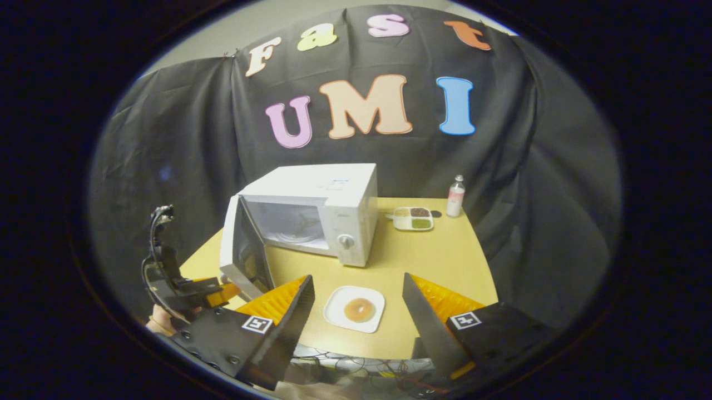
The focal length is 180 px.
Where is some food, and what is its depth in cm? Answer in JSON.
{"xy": [359, 309], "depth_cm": 35.8}
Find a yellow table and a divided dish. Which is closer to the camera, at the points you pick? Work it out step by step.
Yellow table: pixel (445, 261), depth ≈ 46.1 cm
Divided dish: pixel (413, 218), depth ≈ 66.4 cm
Comparison: 46.1 < 66.4
Answer: yellow table
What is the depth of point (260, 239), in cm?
57.9
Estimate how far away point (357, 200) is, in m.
0.390
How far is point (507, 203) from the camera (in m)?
0.645
